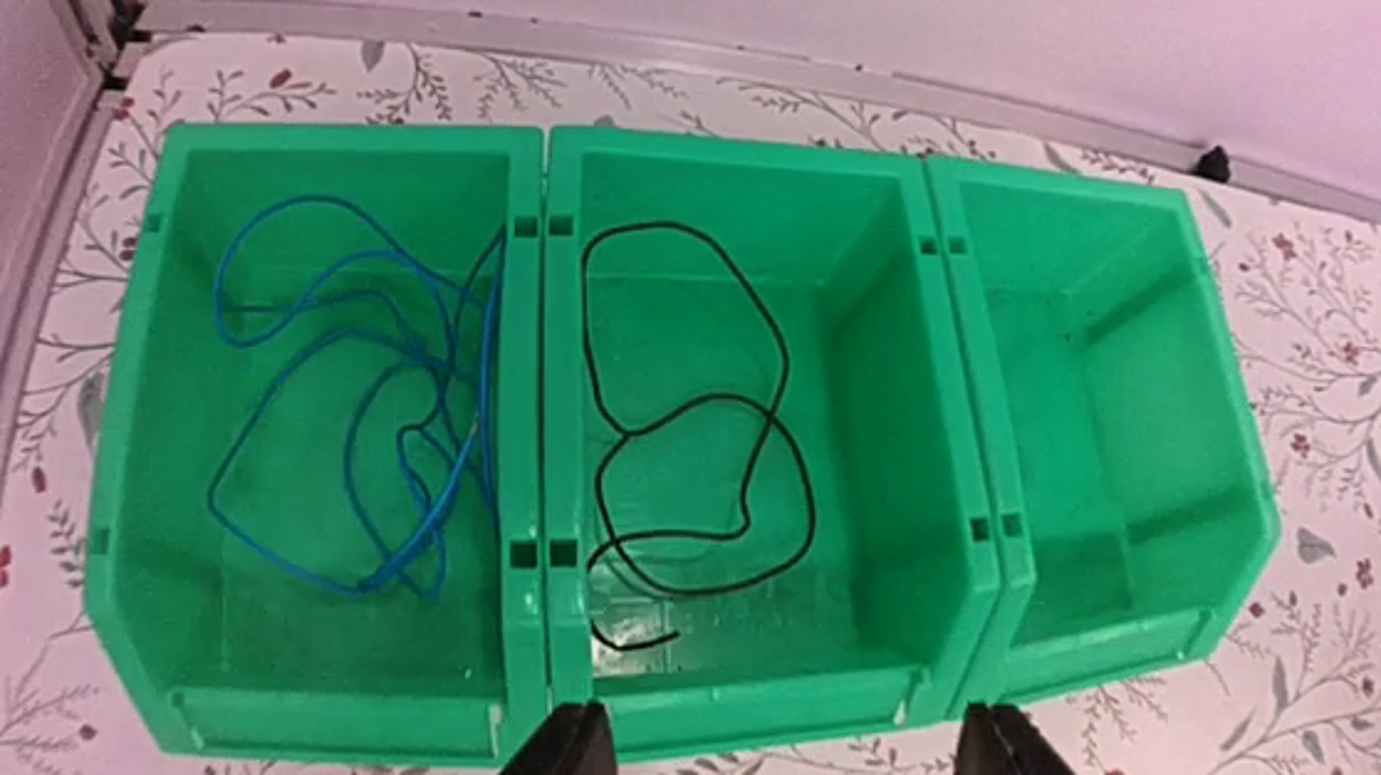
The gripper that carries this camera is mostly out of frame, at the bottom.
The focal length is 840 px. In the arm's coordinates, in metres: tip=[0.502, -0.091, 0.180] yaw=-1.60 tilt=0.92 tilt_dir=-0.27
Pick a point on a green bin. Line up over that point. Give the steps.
Green bin: pixel (1124, 461)
Spot straight below the gripper: (642, 707)
Error right in the image ≈ 0.197 m
Error up in the image ≈ 0.091 m
Image right, in the arm's axes = (cos(yaw), sin(yaw)) = (cos(-1.60), sin(-1.60)) = (-0.029, -1.000)
Image up, in the arm's axes = (-sin(yaw), cos(yaw)) = (1.000, -0.029)
Move = error right · image right + error up · image up = 0.197 · (-0.029, -1.000) + 0.091 · (1.000, -0.029) = (0.085, -0.200) m
New position = tip + move = (0.502, -0.091) + (0.085, -0.200) = (0.587, -0.291) m
Length of the move = √(0.085² + (-0.200)²) = 0.217 m
Lined up to begin with (within 0.02 m)? 0.217 ≥ 0.02, so no
